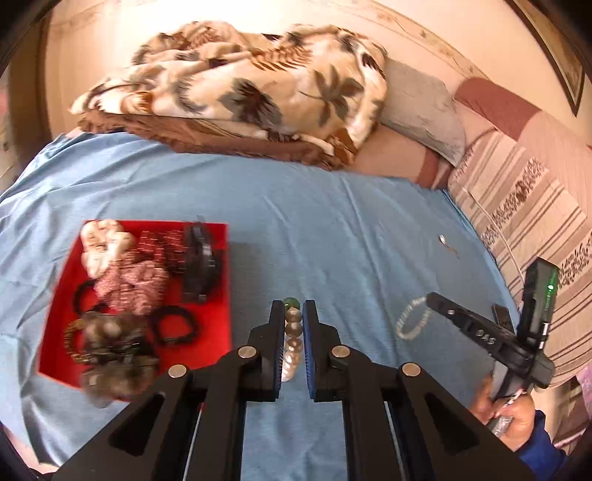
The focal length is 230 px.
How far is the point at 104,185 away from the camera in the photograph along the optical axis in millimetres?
327

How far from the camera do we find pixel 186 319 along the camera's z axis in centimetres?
22.9

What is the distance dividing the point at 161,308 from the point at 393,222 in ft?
1.523

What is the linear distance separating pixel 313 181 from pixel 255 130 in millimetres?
182

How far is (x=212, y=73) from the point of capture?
0.391m

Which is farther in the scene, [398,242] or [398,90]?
[398,90]

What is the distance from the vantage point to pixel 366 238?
1.356 ft

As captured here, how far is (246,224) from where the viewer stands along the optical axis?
364 millimetres

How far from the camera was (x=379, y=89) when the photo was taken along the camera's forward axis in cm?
40.7

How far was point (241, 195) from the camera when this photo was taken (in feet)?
1.336

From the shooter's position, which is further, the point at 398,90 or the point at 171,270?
the point at 398,90

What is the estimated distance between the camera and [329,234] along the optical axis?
1.299 feet

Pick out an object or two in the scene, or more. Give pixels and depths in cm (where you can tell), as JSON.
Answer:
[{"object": "folded floral blanket", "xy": [241, 93], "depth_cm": 39.1}, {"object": "red tray", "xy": [218, 333], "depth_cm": 23.2}, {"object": "green bead", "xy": [292, 303]}, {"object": "dark clip", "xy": [200, 263], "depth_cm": 24.5}]

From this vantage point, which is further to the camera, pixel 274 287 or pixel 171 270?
pixel 274 287

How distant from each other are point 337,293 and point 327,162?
374mm

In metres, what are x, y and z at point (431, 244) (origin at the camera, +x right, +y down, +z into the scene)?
(0.316, -0.009, 0.456)

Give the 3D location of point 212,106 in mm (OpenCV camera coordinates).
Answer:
(-178, -306, 398)

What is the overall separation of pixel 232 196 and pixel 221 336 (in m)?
0.258
